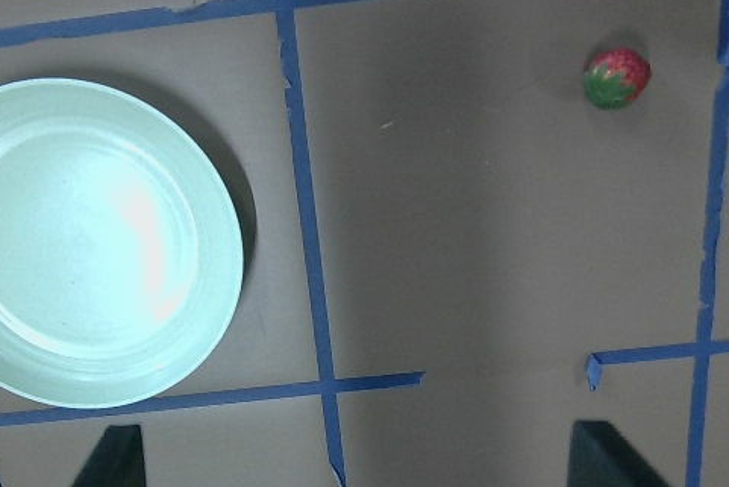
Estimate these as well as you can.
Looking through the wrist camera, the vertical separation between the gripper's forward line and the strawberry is 9.4 centimetres up.
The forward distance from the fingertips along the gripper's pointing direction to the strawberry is 23.4 centimetres.
